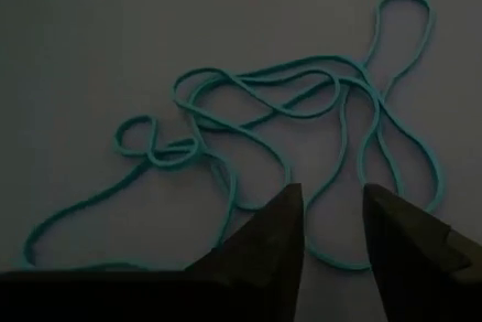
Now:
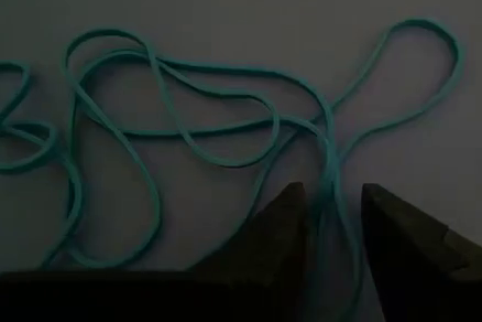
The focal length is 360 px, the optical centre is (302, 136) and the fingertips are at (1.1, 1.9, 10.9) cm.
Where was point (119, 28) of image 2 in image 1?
[205, 64]
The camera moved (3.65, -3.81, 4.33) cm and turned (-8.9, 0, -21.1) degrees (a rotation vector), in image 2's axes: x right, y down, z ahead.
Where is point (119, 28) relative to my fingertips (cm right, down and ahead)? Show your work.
Match in image 1: (205, 64)
Lens distortion: small
Without the rotation = (205, 64) rotated by (8.9, 0, 21.1) degrees = (245, -28)
Disparity in x = 245 - 119 = 126 px
Pixels from centre = 245 - 302 = -57 px
Depth = (focal length · move right - pixels from centre · move ahead) / disparity = (360 · 3.65 - (-57) · 4.33) / 126 = (1314 - (-246.81)) / 126 = 1560.81 / 126 = 12.4 cm
Right of the camera = (x - centre x) · depth / focal length = (119 - 302) · 12.4 / 360 = -6.3 cm
Down from the camera = (y - centre y) · depth / focal length = (28 - 136) · 12.4 / 360 = -3.7 cm
Offset = (right, down, depth) - fingertips = (-6.3, -3.7, 12.4) - (1.1, 1.9, 10.9) = (-7.4, -5.6, 1.5) cm
Would closing now pinch that exact spot? no
